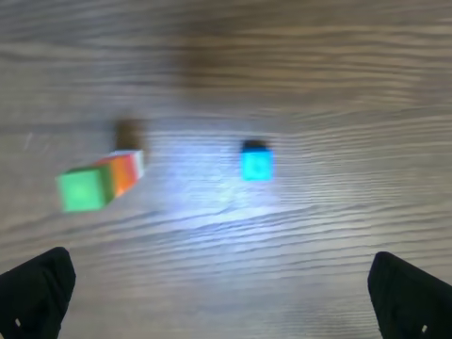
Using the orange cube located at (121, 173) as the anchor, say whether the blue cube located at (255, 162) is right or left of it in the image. right
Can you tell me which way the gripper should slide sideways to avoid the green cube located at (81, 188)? right
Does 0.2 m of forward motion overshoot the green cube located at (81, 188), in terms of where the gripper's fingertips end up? Yes
